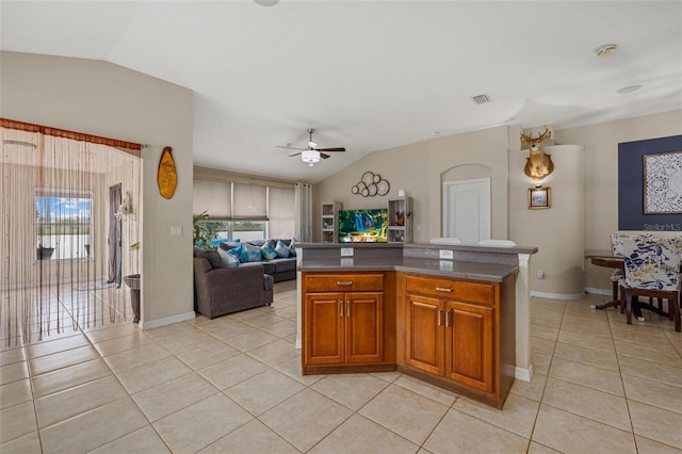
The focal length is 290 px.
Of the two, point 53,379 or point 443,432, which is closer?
point 443,432

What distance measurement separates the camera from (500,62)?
3.12 meters

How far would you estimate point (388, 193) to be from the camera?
6.96 metres

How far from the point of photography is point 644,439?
164cm

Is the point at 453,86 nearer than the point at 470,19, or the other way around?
the point at 470,19

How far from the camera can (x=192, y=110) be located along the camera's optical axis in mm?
3777

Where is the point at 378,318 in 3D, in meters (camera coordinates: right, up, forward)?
(0.31, -0.74, 2.34)

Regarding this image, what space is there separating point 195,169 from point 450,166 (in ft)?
17.4

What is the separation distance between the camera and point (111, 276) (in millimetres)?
4297

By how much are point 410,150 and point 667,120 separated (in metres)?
4.01

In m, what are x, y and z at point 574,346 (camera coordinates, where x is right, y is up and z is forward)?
(2.33, -1.19, 2.88)

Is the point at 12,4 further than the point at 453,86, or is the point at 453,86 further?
the point at 453,86

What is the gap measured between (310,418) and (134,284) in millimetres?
2927

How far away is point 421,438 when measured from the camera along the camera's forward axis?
1.65 metres

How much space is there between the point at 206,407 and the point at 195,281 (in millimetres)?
2235

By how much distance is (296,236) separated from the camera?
7.86 metres

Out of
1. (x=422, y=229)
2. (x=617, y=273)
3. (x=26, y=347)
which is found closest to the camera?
(x=26, y=347)

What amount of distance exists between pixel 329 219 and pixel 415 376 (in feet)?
18.9

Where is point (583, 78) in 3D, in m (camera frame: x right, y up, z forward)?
(2.90, 1.78, 3.46)

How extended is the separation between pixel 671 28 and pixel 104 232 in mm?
6223

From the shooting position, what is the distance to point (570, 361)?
2572mm

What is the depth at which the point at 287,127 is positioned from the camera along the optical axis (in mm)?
5141

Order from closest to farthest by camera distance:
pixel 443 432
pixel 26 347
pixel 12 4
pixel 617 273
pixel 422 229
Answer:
pixel 443 432, pixel 12 4, pixel 26 347, pixel 617 273, pixel 422 229
